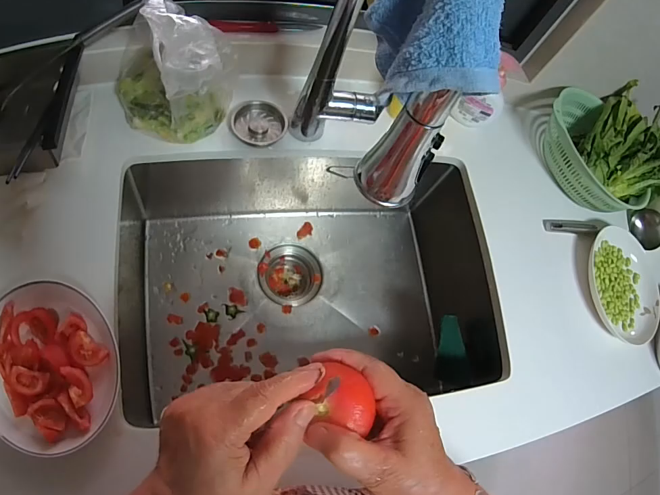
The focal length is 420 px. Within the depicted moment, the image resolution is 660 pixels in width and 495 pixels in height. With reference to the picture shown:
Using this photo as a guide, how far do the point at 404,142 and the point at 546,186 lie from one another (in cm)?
57.0

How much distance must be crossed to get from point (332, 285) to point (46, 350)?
53.4cm

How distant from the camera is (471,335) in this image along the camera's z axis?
2.274 feet

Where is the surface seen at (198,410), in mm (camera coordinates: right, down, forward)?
(-88, 108, 252)

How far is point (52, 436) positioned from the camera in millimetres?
369

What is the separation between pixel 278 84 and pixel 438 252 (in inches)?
17.35

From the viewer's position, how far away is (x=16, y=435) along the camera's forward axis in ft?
1.19

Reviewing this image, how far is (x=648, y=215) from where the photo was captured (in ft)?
2.37

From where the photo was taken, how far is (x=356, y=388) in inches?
10.98

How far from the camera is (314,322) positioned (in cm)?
77.4

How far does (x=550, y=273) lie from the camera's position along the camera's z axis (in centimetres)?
65.6

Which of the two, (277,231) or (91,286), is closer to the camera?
(91,286)

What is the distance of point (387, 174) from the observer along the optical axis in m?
0.31

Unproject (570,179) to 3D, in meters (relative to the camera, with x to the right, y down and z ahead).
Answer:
(0.453, -0.137, 0.684)

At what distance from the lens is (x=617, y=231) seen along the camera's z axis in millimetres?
695

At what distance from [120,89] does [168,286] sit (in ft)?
1.23

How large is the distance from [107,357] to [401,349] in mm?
550

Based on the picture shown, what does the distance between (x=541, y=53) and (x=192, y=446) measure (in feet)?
2.73

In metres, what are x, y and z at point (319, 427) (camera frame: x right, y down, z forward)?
(-0.007, 0.123, 0.266)
